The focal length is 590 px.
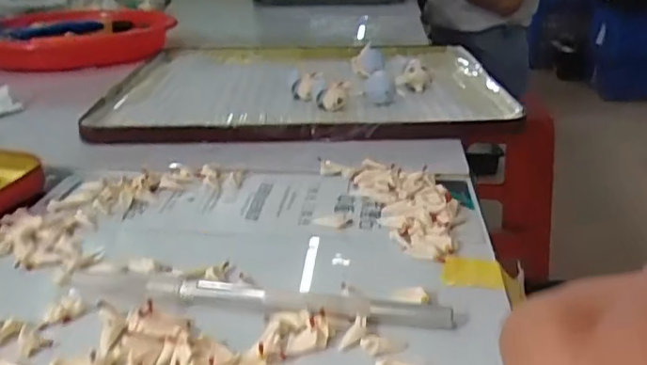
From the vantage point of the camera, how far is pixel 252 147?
0.385 metres

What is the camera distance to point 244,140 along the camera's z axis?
383 millimetres

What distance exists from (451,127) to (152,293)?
0.228m

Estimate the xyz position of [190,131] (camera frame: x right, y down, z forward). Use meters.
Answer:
(-0.086, -0.033, 0.382)

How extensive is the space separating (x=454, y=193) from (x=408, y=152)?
8.4 cm

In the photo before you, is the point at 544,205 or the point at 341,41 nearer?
the point at 341,41

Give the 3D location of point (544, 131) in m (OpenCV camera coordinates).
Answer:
(0.520, -0.121, 1.390)

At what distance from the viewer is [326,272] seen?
248 mm

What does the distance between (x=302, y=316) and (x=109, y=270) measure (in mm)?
88

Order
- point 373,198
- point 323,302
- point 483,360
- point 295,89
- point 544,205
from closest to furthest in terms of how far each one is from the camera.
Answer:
1. point 483,360
2. point 323,302
3. point 373,198
4. point 295,89
5. point 544,205

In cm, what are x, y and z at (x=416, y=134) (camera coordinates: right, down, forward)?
(6.0, -3.1, 38.2)

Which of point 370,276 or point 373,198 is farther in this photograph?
point 373,198

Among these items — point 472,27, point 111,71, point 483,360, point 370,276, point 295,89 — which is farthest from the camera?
point 472,27

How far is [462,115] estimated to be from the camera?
0.423 metres

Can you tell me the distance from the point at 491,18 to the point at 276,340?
121.2 cm

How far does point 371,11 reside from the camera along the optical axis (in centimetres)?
101.4

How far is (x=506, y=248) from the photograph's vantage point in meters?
1.772

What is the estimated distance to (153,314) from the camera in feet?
0.702

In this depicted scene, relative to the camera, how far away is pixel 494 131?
389mm

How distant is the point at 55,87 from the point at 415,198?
0.439m

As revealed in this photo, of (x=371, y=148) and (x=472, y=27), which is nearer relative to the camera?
(x=371, y=148)

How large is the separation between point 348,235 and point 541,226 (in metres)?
1.545

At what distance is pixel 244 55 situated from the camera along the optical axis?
60.4 centimetres
